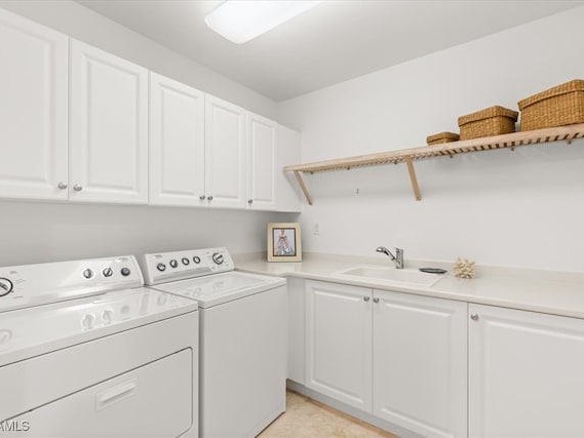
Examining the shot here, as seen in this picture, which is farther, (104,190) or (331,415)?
(331,415)

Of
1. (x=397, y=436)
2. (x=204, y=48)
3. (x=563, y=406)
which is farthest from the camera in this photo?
(x=204, y=48)

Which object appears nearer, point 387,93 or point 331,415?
point 331,415

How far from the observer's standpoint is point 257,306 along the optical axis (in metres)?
1.74

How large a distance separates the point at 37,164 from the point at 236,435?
1.62 m

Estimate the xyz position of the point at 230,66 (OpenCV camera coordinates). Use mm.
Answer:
(-488, -1206, 2403)

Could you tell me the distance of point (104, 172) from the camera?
4.97 ft

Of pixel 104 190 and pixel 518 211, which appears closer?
pixel 104 190

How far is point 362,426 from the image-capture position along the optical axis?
6.27 ft

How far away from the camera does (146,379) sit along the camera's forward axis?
1238 mm

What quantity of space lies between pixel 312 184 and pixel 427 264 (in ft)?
4.01

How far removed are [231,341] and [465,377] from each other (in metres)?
1.20

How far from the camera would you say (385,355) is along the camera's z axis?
181cm

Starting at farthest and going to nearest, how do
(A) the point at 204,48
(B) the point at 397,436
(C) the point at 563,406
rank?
(A) the point at 204,48 > (B) the point at 397,436 > (C) the point at 563,406

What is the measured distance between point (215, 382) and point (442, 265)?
167 centimetres

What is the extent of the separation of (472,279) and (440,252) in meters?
0.31

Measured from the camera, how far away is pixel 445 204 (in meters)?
2.18

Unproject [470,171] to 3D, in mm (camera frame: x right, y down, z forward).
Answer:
(1204, -319, 2088)

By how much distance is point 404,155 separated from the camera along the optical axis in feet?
6.89

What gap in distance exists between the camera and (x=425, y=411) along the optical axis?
1.67 metres

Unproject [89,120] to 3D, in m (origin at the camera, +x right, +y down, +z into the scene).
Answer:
(-0.98, -0.48, 1.46)

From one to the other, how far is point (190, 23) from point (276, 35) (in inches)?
21.3

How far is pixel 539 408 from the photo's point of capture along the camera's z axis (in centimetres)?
138
